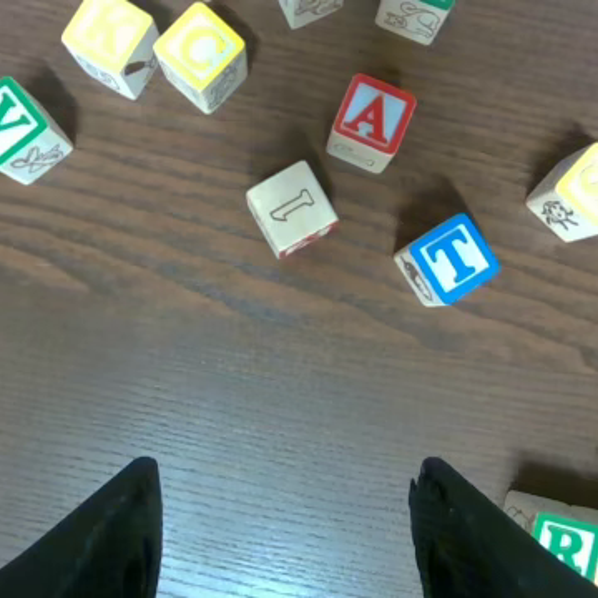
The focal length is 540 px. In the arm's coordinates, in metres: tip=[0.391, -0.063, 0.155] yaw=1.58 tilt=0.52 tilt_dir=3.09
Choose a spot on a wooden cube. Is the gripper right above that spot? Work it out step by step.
Wooden cube: at (590, 188)
Where the gripper would land: (267, 391)
Gap right in the picture ≈ 0.138 m
Gap up in the picture ≈ 0.092 m
Picture right, in the arm's axes = (cos(yaw), sin(yaw)) = (cos(1.58), sin(1.58)) = (-0.009, 1.000)
Picture up, in the arm's axes = (-sin(yaw), cos(yaw)) = (-1.000, -0.009)
Move = gap right × picture right + gap up × picture up = 0.138 × (-0.009, 1.000) + 0.092 × (-1.000, -0.009) = (-0.093, 0.137) m
Target = tip + move = (0.391, -0.063) + (-0.093, 0.137) = (0.298, 0.074) m
Distance to move = √((-0.093)² + 0.137²) = 0.166 m
Lined up (within 0.02 m)? 0.166 ≥ 0.02, so no
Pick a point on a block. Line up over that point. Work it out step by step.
Block: at (15, 133)
Where the gripper would land: (267, 391)
Gap right in the picture ≈ -0.110 m
Gap up in the picture ≈ 0.111 m
Picture right, in the arm's axes = (cos(yaw), sin(yaw)) = (cos(1.58), sin(1.58)) = (-0.009, 1.000)
Picture up, in the arm's axes = (-sin(yaw), cos(yaw)) = (-1.000, -0.009)
Move = gap right × picture right + gap up × picture up = -0.110 × (-0.009, 1.000) + 0.111 × (-1.000, -0.009) = (-0.110, -0.111) m
Target = tip + move = (0.391, -0.063) + (-0.110, -0.111) = (0.281, -0.174) m
Distance to move = √((-0.110)² + (-0.111)²) = 0.156 m
Lined up already (within 0.02 m)? 0.156 ≥ 0.02, so no
